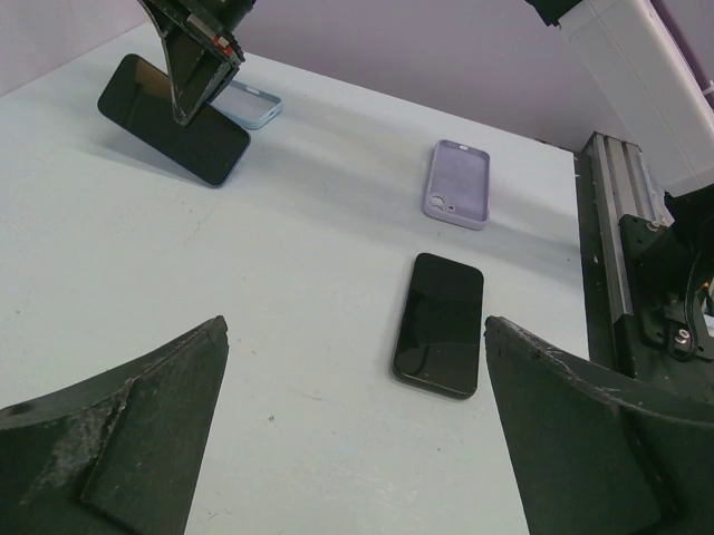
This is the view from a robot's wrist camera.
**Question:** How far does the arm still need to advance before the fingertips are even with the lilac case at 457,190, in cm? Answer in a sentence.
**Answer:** Projected onto the approach axis, the distance from the fingertips to the lilac case at 457,190 comes to 33 cm.

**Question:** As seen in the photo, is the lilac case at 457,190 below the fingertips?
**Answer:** Nope.

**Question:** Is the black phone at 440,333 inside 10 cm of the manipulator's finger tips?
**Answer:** Nope

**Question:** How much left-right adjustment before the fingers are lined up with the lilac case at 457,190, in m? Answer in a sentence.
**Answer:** The lateral shift required before the jaws line up with the lilac case at 457,190 is 0.12 m right.

